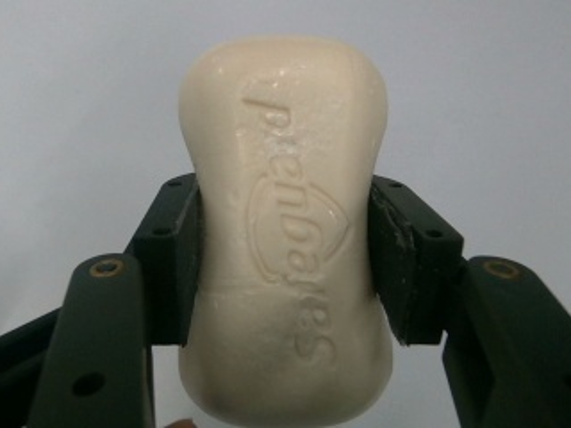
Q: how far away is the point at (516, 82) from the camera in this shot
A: Approximately 22.5 centimetres.
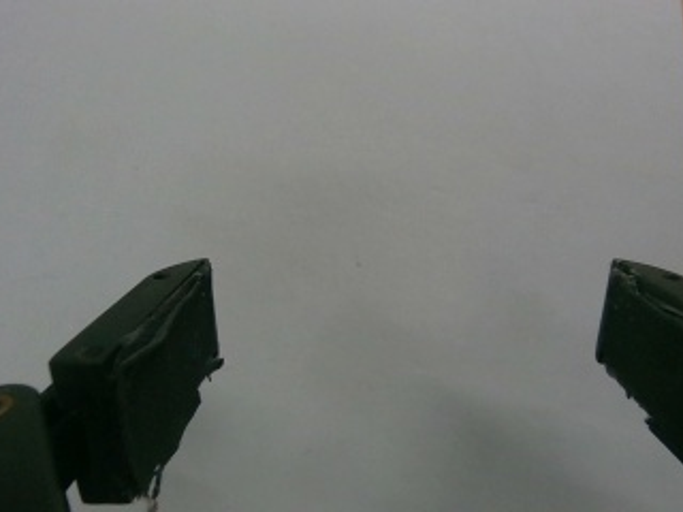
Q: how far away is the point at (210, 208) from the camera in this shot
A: Approximately 16.4 centimetres.
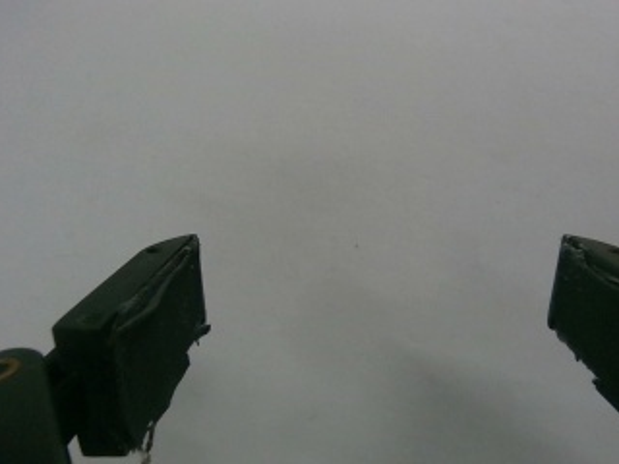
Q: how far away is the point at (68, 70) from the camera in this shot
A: Approximately 20.1 centimetres.
